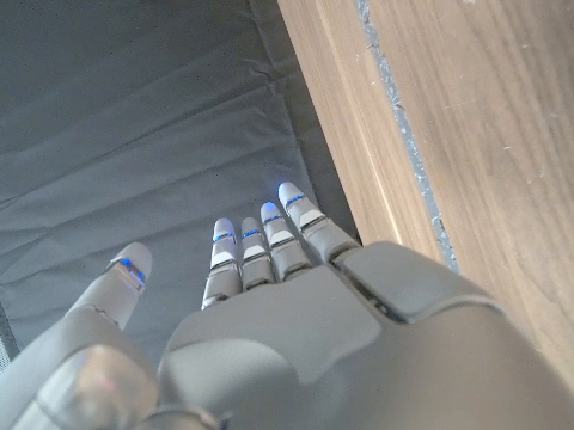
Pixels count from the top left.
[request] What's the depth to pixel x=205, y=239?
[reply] 21.7 in
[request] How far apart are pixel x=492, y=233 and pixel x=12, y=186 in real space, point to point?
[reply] 31.6 in
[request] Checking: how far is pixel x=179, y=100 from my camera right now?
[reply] 20.6 in
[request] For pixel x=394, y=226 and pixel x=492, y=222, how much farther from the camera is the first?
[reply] 6.9 in
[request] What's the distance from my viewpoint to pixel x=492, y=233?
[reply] 9.1 in
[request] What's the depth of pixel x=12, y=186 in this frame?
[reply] 19.8 in
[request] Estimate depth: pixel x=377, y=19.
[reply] 10.6 in
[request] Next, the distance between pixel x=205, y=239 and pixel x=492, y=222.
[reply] 18.3 in
